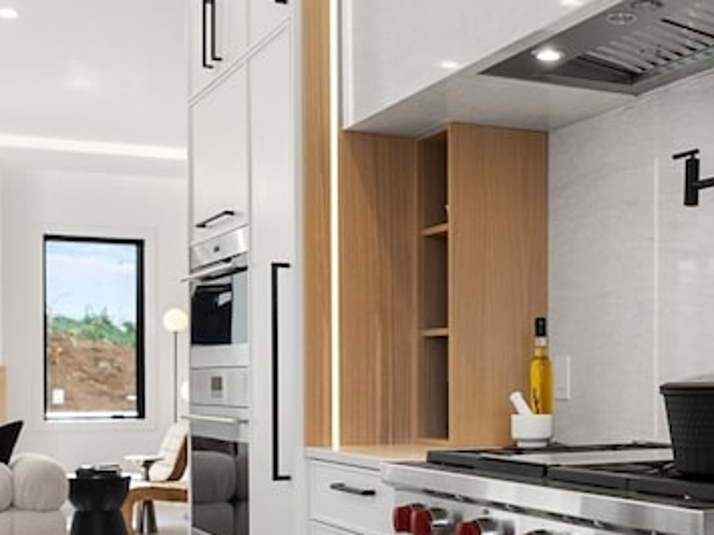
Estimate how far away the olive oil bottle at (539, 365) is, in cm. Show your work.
Edge pixels: (541, 316), (540, 414)
Physical span ≈ 26.0 cm
Span in the image = √((541 − 540)² + (414 − 316)²) = 98 px
Focal length ≈ 1230 px
Distance = focal length × physical span ÷ span in the image = 1230 × 26.0 ÷ 98 = 326.3 cm
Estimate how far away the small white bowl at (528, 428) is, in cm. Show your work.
Edge pixels: (510, 430), (552, 430)
Physical span ≈ 10.9 cm
Span in the image = 552 − 510 = 42 px
Distance = focal length × physical span ÷ span in the image = 1230 × 10.9 ÷ 42 = 319.2 cm
